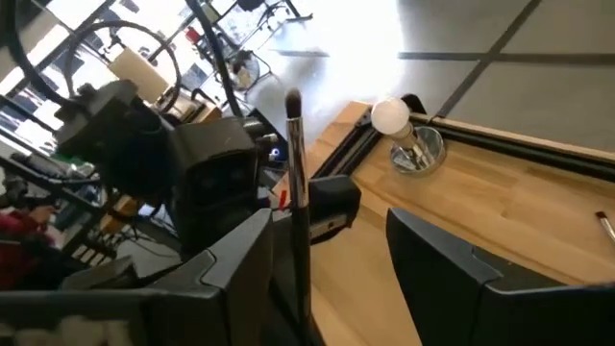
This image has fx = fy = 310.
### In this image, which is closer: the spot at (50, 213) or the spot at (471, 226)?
the spot at (471, 226)

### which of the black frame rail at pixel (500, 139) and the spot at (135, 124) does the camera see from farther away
the black frame rail at pixel (500, 139)

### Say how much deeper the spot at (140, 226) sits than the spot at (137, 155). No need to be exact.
approx. 1335 mm

